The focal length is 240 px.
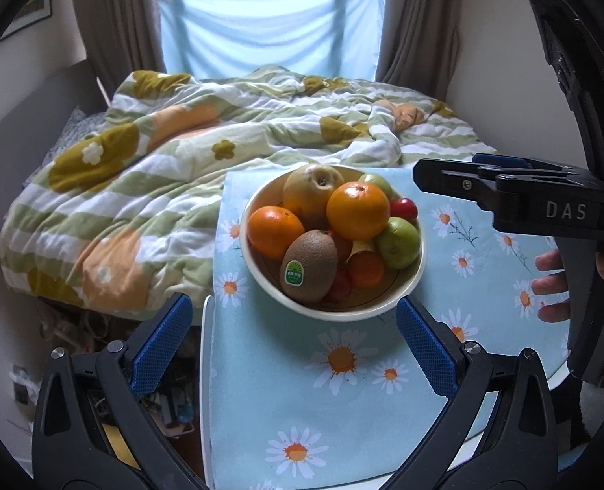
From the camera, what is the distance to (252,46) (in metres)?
1.011

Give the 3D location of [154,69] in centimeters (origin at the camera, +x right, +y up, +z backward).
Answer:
(-80.3, 94.0, -87.0)

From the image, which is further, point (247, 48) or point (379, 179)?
point (247, 48)

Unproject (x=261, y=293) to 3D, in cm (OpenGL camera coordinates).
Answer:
(-4.0, -4.9, -23.8)

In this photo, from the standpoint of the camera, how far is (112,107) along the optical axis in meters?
0.596

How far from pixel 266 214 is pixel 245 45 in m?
1.369

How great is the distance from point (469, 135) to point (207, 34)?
1.436 m

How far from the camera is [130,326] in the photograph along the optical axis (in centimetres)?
59.9

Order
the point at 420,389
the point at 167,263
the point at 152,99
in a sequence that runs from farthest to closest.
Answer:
the point at 152,99, the point at 167,263, the point at 420,389

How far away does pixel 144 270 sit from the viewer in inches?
17.32

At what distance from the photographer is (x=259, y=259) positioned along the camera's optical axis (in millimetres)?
238

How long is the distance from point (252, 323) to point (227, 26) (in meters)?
1.479

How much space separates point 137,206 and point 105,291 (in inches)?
9.38

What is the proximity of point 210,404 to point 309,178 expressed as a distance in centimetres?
23.6

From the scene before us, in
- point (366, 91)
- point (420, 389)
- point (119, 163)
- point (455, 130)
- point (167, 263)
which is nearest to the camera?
point (420, 389)

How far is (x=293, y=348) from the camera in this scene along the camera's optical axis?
0.210 metres

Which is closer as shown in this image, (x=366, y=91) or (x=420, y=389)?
(x=420, y=389)

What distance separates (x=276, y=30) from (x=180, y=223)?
4.071ft

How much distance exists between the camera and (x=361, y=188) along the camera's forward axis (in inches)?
8.23

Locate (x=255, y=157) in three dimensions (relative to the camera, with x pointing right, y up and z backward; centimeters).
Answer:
(-12.9, 24.4, -63.9)

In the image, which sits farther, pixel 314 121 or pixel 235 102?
pixel 235 102

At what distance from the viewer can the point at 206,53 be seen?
0.990 meters

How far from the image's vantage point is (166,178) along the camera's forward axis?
0.566 metres
